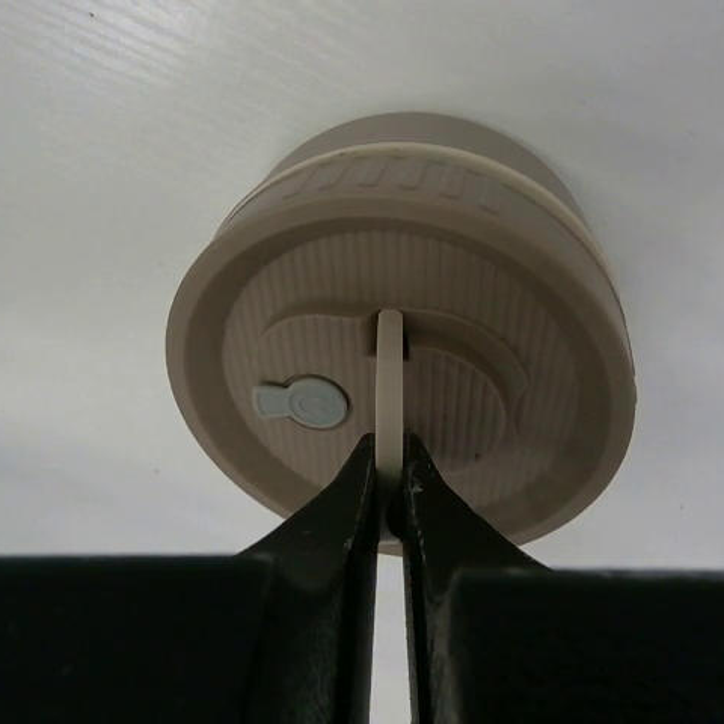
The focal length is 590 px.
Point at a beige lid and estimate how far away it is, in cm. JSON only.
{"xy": [421, 214], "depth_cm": 11.6}
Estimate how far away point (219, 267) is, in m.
0.13
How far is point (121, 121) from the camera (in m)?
0.17
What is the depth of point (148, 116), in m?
0.17
